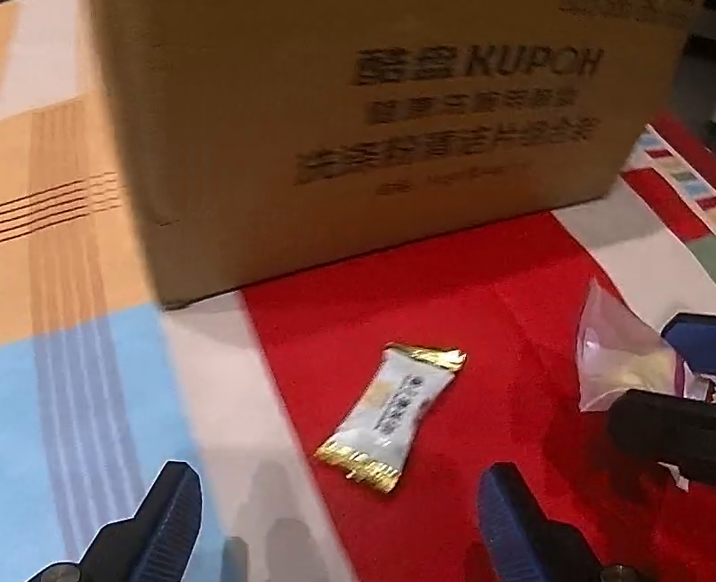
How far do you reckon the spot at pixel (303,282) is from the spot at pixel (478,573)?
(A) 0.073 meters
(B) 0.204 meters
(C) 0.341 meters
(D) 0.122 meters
D
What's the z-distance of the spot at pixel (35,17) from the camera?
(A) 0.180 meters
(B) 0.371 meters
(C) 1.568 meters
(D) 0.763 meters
B
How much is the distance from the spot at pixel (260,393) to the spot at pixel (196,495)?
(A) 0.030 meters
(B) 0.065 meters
B
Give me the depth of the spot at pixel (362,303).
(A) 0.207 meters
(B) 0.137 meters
A
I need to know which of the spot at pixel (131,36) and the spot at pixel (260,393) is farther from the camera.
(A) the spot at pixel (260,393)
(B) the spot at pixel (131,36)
A
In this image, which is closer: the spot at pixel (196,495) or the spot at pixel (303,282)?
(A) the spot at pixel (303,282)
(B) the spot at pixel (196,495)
B
